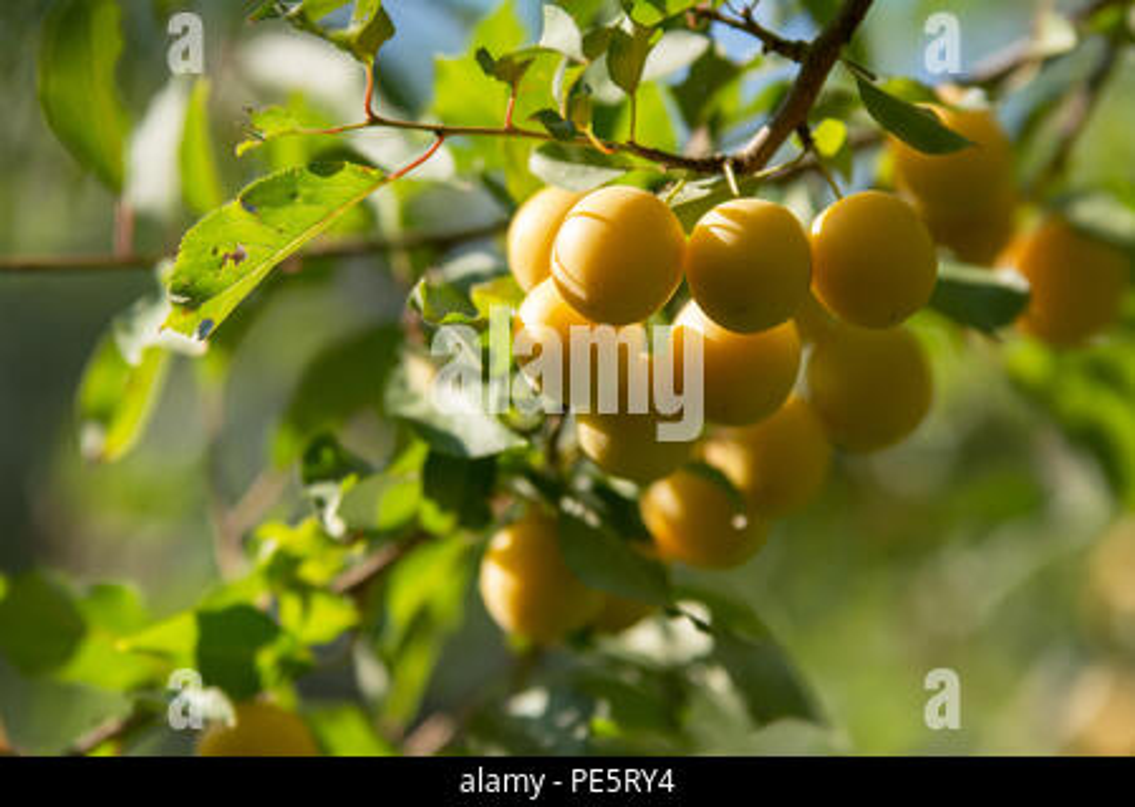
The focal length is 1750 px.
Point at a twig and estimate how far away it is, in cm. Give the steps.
Location: (1080, 112)
Edges: (1040, 187), (1118, 39)
Size in the image = √((1118 − 1040)² + (187 − 39)²) = 167 px
Physical size ≈ 4.6 cm
Depth = focal length × physical size / size in the image = 1750 × 4.6 / 167 = 48.2 cm
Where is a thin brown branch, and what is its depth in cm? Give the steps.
Location: (374, 566)
Edges: (334, 591), (424, 533)
Size in the image = √((424 − 334)² + (591 − 533)²) = 107 px
Physical size ≈ 2.6 cm
Depth = focal length × physical size / size in the image = 1750 × 2.6 / 107 = 42.5 cm
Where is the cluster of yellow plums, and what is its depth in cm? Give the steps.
Location: (765, 344)
Edges: (483, 566), (1017, 203)
Size in the image = √((1017 − 483)² + (566 − 203)²) = 646 px
Physical size ≈ 13.1 cm
Depth = focal length × physical size / size in the image = 1750 × 13.1 / 646 = 35.5 cm
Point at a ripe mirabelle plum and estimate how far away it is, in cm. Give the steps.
Location: (619, 255)
Edges: (591, 319), (646, 192)
Size in the image = √((646 − 591)² + (319 − 192)²) = 138 px
Physical size ≈ 2.5 cm
Depth = focal length × physical size / size in the image = 1750 × 2.5 / 138 = 31.7 cm
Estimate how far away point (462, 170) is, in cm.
43.0
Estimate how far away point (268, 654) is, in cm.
40.5
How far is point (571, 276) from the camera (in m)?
0.319
